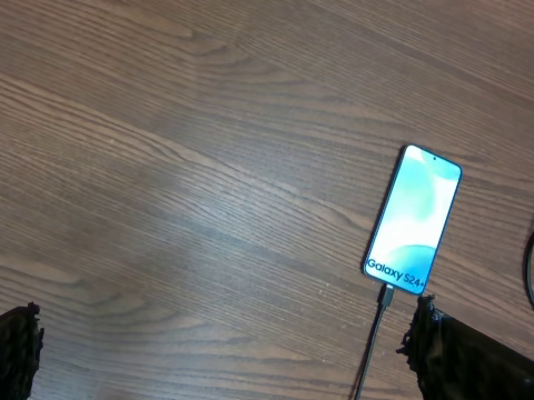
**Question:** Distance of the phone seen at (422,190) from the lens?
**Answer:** Maybe 0.402 m.

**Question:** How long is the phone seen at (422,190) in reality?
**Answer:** It measures roughly 0.154 m.

